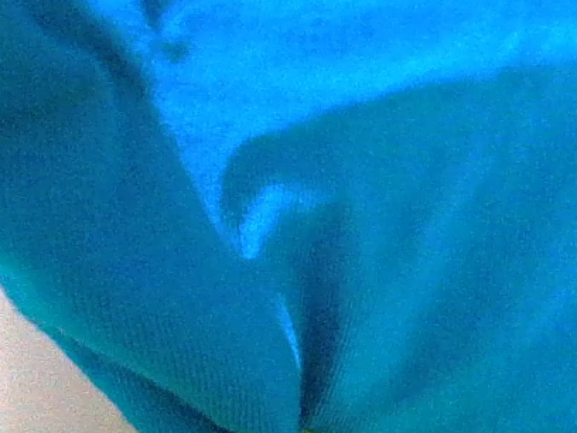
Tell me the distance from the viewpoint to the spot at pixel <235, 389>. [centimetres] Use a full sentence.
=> In this image, the depth of the spot at pixel <235, 389> is roughly 6.7 cm.
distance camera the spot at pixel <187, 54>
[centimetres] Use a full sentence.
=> The camera sees the spot at pixel <187, 54> at a depth of 8.5 cm.
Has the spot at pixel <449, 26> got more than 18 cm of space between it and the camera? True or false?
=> false
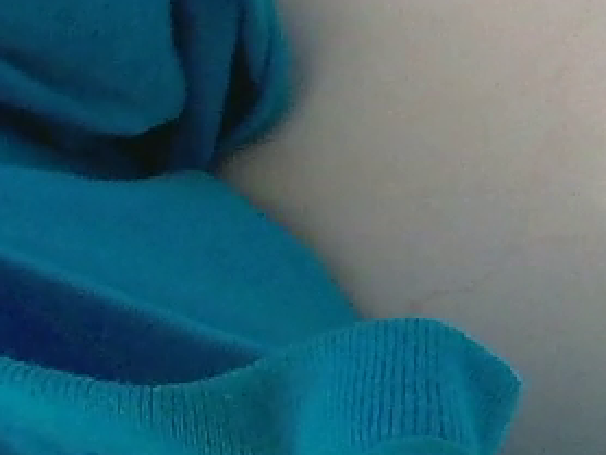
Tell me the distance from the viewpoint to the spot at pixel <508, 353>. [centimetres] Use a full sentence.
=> In this image, the depth of the spot at pixel <508, 353> is roughly 23.5 cm.
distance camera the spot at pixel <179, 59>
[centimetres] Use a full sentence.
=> The camera sees the spot at pixel <179, 59> at a depth of 25.7 cm.
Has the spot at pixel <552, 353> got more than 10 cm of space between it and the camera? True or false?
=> true
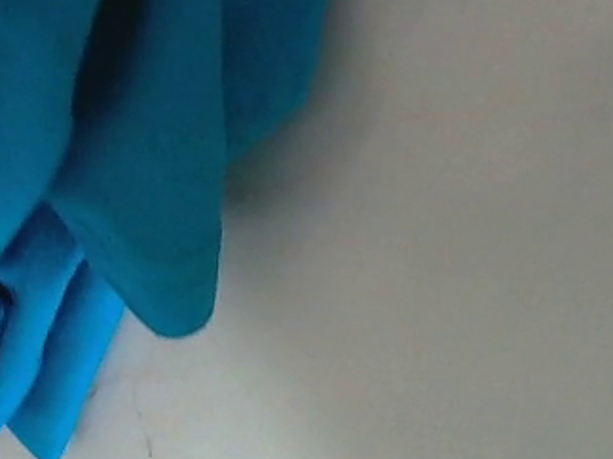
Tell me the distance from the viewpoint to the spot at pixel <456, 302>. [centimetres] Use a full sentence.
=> In this image, the depth of the spot at pixel <456, 302> is roughly 14.8 cm.
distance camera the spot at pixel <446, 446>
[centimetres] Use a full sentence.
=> The camera sees the spot at pixel <446, 446> at a depth of 15.4 cm.
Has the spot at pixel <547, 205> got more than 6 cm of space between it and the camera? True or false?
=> true
